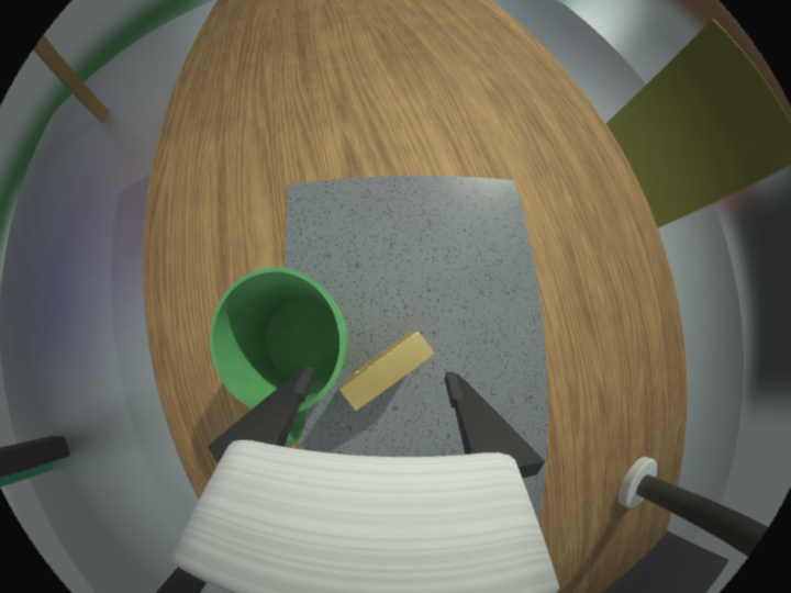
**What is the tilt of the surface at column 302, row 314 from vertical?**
90 deg.

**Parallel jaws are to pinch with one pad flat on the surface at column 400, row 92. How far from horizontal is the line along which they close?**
90 deg.

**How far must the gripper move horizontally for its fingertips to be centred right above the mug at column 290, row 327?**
70 mm.

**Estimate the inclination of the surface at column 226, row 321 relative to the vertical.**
2 deg.

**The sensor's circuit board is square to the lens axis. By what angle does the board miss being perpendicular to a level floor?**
80 deg.

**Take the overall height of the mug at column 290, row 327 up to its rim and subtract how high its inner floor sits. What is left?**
87 mm.

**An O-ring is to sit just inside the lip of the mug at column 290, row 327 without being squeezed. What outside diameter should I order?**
87 mm.

